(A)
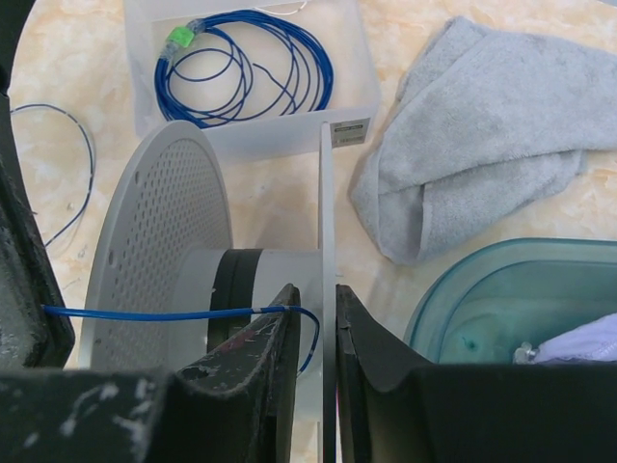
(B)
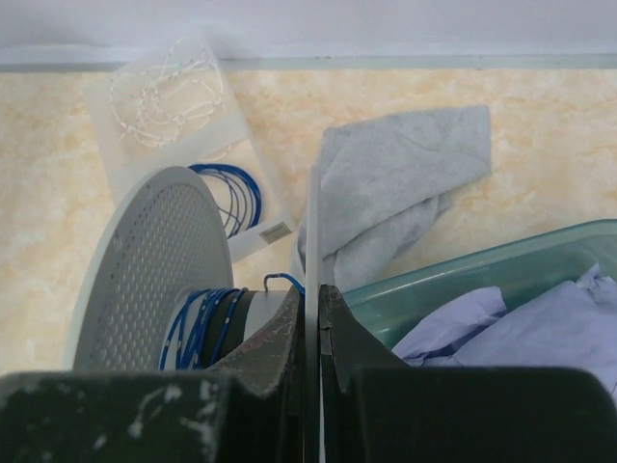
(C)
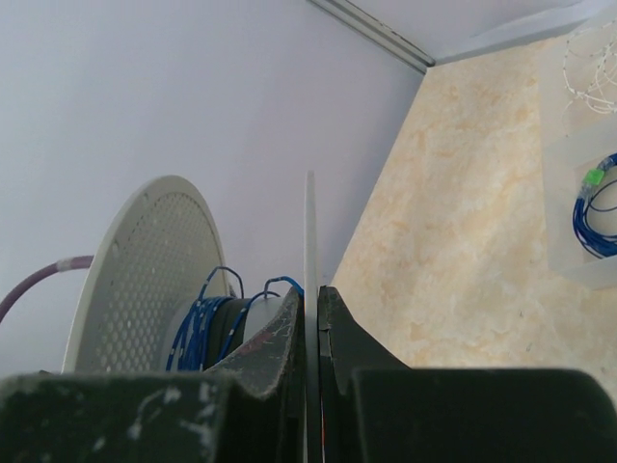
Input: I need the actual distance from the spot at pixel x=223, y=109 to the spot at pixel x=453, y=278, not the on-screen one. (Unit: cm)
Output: 53.9 cm.
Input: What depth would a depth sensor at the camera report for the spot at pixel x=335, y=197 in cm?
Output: 92.3 cm.
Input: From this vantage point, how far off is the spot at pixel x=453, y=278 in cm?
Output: 57.3 cm.
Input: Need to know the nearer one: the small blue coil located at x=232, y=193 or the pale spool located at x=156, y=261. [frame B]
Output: The pale spool.
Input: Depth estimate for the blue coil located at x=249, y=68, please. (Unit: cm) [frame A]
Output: 35.7 cm.
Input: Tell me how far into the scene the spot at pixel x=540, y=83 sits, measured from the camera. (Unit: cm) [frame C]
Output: 49.6 cm.
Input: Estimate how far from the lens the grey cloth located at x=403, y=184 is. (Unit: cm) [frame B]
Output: 42.9 cm.
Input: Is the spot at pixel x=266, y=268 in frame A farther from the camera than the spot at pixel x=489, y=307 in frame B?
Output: Nope.
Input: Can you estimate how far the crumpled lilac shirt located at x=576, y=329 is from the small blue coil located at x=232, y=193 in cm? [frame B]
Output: 37.9 cm.
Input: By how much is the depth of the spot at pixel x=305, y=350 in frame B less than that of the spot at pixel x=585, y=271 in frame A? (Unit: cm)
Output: 14.6 cm.
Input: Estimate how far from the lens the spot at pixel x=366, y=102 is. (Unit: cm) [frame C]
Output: 89.6 cm.
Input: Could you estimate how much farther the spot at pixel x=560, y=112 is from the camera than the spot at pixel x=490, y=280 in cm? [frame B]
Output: 9.4 cm.
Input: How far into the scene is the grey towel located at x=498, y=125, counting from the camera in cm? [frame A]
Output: 29.1 cm.
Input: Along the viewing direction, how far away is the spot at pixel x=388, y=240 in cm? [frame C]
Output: 76.6 cm.
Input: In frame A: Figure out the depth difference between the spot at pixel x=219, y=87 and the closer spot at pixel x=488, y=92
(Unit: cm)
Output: 5.1 cm.
